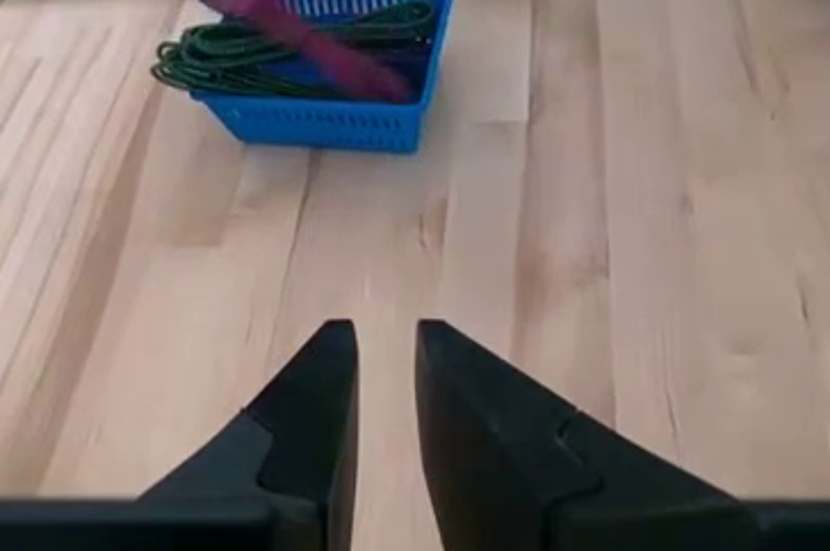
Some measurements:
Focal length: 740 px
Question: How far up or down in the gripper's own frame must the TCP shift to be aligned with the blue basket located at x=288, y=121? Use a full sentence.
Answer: The TCP, moving up or down in the gripper's frame to center on the blue basket located at x=288, y=121, needs to go 4.1 centimetres down.

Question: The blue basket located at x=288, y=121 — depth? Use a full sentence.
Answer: The blue basket located at x=288, y=121 has a depth from the camera of 47.4 centimetres.

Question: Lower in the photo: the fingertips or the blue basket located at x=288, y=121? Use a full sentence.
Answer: The fingertips are lower in the photo.

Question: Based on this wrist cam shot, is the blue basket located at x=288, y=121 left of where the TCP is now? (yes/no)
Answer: yes

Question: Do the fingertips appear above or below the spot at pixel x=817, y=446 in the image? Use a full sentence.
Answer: In the image, the fingertips are above the spot at pixel x=817, y=446.

